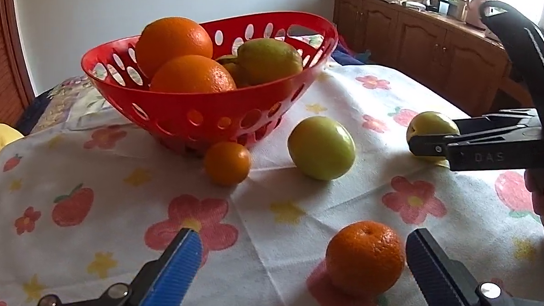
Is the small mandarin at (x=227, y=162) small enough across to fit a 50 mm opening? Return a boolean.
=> true
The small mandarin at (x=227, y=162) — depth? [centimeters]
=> It's about 20.4 cm away.
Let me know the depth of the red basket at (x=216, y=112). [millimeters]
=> The depth is 171 mm.
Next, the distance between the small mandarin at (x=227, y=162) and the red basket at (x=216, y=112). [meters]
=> 0.046 m or so.
